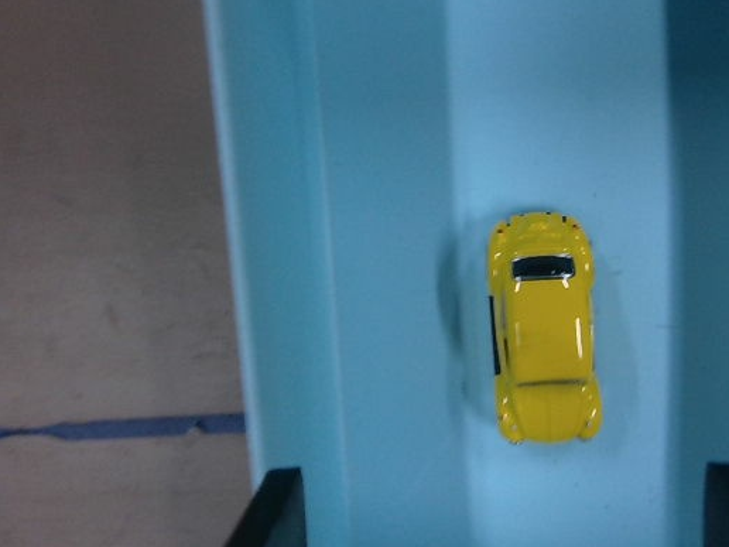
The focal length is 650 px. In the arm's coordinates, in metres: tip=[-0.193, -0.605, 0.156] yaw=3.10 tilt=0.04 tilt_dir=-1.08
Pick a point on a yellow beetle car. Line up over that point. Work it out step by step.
Yellow beetle car: at (538, 255)
Where the gripper would land: (485, 348)
Error right in the picture ≈ 0.021 m
Error up in the picture ≈ 0.047 m
Picture right, in the arm's axes = (cos(yaw), sin(yaw)) = (cos(3.10), sin(3.10)) = (-0.999, 0.042)
Picture up, in the arm's axes = (-sin(yaw), cos(yaw)) = (-0.042, -0.999)
Move = error right × picture right + error up × picture up = 0.021 × (-0.999, 0.042) + 0.047 × (-0.042, -0.999) = (-0.023, -0.046) m
Target = tip + move = (-0.193, -0.605) + (-0.023, -0.046) = (-0.216, -0.651) m
Distance to move = √((-0.023)² + (-0.046)²) = 0.051 m
Already lined up (within 0.02 m)? 0.051 ≥ 0.02, so no
